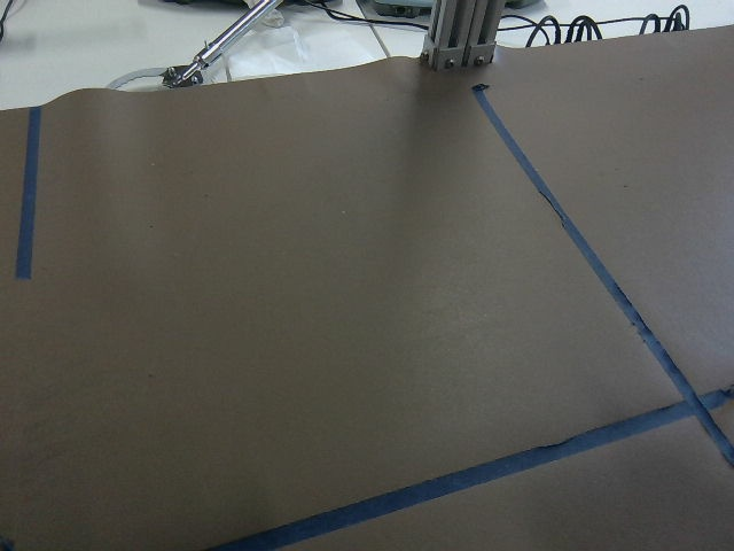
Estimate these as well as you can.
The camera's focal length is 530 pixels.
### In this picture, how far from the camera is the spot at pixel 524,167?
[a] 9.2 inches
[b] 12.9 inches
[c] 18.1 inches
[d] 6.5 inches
[c]

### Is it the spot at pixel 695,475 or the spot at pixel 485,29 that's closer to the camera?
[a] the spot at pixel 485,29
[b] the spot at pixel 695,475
[b]

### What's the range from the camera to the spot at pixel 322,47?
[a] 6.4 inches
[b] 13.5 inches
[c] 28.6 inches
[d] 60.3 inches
[c]

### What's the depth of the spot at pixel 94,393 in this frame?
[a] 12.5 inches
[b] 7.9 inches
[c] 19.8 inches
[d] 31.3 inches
[a]

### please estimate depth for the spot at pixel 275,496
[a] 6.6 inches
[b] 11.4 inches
[b]

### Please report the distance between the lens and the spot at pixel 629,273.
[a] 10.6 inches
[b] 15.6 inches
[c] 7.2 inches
[b]

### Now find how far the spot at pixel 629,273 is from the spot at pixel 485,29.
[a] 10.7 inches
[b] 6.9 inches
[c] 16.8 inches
[a]

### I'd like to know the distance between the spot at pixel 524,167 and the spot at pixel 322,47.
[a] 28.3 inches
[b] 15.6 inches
[b]

